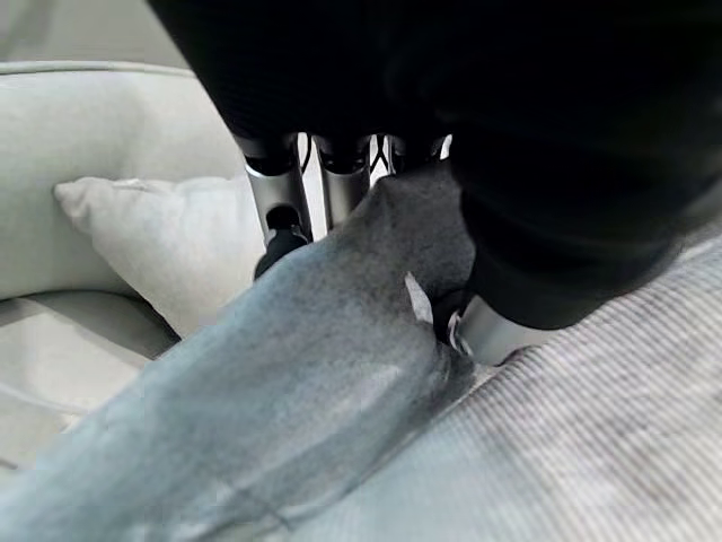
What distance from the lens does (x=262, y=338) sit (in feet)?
0.311

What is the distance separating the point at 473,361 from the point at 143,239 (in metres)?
0.302

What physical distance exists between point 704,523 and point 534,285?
5.9 cm

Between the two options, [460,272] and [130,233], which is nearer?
[460,272]

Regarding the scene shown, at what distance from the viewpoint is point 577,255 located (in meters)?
0.062

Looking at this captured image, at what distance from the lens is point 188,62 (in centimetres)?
6.7

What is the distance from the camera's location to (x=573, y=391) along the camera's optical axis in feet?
0.319

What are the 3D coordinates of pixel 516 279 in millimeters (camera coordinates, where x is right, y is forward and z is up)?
(30, 73, 2)

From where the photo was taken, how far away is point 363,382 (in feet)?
0.329

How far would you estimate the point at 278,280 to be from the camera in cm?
9.6

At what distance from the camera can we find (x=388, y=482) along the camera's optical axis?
0.344 ft

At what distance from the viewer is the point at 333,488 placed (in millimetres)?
105

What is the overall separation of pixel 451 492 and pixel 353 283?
0.061 meters

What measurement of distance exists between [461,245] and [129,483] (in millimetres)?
109

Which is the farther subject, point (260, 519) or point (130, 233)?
point (130, 233)

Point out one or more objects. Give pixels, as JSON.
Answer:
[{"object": "fabric", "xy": [328, 374]}]

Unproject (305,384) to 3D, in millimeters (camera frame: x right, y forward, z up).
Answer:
(-17, 96, -25)

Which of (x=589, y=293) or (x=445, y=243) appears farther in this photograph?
(x=445, y=243)
